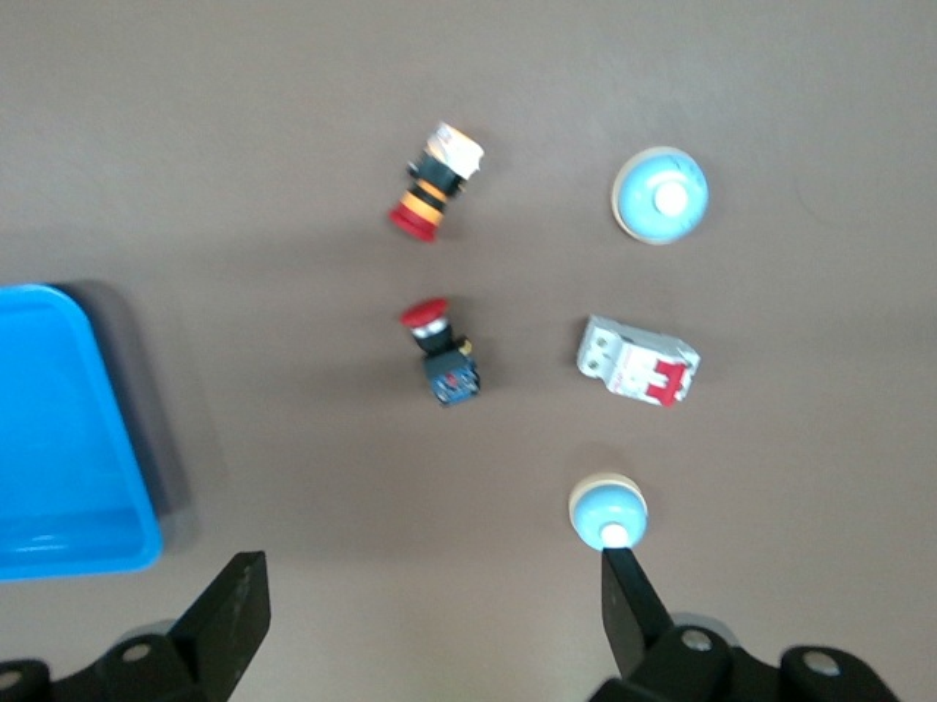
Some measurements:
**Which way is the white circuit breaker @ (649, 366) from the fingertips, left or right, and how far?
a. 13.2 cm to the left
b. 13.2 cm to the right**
b. 13.2 cm to the right

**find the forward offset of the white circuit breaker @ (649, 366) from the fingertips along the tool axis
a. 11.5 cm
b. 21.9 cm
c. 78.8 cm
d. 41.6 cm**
b. 21.9 cm

